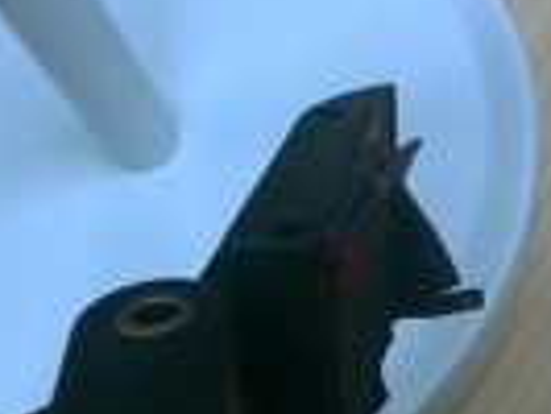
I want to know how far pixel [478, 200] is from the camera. Approx. 226 millimeters
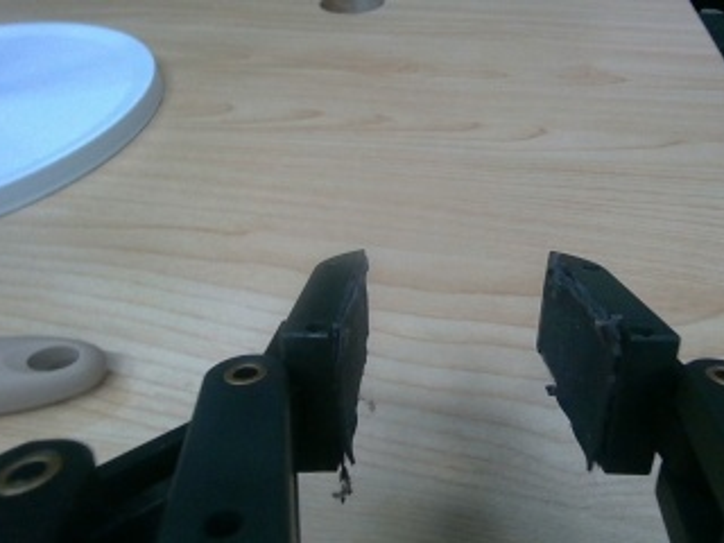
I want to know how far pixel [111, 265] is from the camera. Approx. 198 millimeters
